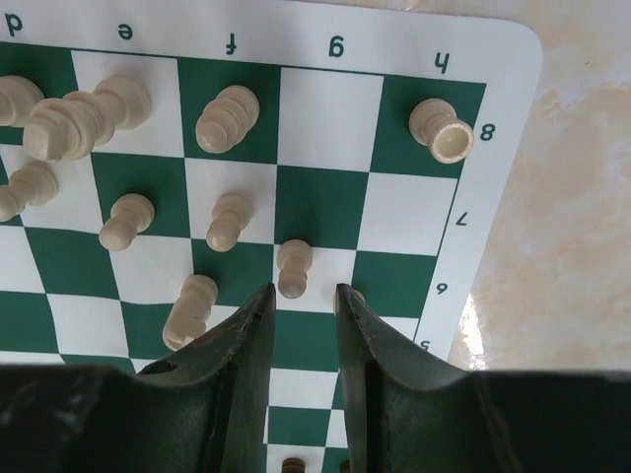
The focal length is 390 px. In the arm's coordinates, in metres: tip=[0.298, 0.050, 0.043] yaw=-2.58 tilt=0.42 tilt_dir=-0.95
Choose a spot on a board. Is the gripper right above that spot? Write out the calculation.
Board: at (336, 176)
Spot straight below the gripper: (306, 281)
Gap right in the image ≈ 0.011 m
Gap up in the image ≈ 0.038 m
Image right, in the arm's axes = (cos(yaw), sin(yaw)) = (cos(-2.58), sin(-2.58)) = (-0.846, -0.533)
Image up, in the arm's axes = (-sin(yaw), cos(yaw)) = (0.533, -0.846)
Move = gap right * image right + gap up * image up = 0.011 * (-0.846, -0.533) + 0.038 * (0.533, -0.846) = (0.011, -0.038) m
Goal = tip + move = (0.298, 0.050) + (0.011, -0.038) = (0.309, 0.012) m
Distance to move = sqrt(0.011^2 + (-0.038)^2) = 0.040 m
Lined up (within 0.02 m)? 0.040 >= 0.02, so no
